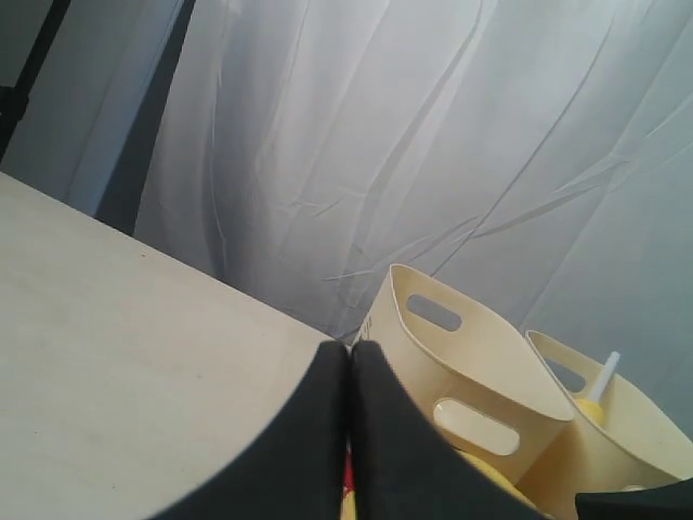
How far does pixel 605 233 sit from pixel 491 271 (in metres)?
0.174

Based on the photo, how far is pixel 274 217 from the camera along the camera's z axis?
866mm

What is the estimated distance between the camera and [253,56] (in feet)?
2.707

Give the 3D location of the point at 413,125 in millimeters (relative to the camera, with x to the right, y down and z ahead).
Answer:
(99, -162, 783)

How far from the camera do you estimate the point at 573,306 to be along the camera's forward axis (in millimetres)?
833

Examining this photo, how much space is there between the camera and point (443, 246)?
2.709 ft

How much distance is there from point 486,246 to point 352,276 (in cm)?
21.5

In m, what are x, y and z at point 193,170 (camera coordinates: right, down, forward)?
(-0.267, -0.114, 0.939)

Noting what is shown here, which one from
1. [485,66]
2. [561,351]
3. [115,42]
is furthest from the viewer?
[115,42]

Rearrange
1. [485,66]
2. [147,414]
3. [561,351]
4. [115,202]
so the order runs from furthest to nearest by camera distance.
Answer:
[115,202] → [485,66] → [561,351] → [147,414]

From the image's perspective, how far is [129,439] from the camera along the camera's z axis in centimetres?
39.5

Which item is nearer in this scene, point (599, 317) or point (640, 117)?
point (640, 117)

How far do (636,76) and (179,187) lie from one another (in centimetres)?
74.2

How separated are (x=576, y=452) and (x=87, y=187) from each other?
977 mm

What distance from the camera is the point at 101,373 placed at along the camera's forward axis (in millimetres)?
441

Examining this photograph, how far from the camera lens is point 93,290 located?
541 mm

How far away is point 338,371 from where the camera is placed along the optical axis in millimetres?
100

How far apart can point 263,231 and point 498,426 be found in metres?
0.531

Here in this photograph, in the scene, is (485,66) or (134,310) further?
(485,66)

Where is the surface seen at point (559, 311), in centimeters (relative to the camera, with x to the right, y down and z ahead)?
(33.4, 11.8, 83.7)

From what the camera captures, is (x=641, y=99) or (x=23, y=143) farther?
(x=23, y=143)

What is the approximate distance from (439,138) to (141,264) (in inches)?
17.47

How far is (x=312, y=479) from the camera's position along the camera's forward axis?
6.7 cm
